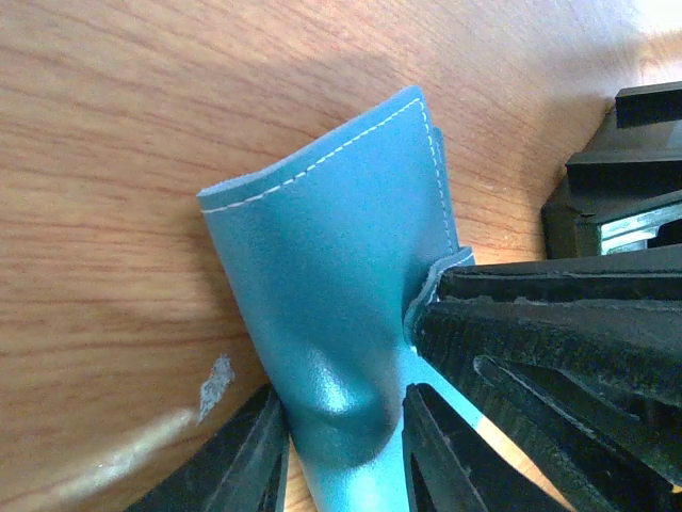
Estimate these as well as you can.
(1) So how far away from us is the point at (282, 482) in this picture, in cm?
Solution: 9.0 centimeters, roughly.
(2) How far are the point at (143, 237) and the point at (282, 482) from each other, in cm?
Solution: Looks like 5.9 centimeters.
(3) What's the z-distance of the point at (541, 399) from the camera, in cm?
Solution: I'd say 9.1 centimeters.
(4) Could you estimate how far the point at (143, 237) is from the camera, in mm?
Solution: Depth: 73 millimeters.
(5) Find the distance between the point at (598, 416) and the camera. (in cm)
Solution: It's about 9.8 centimeters away.
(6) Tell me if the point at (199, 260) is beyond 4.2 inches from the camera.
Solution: no
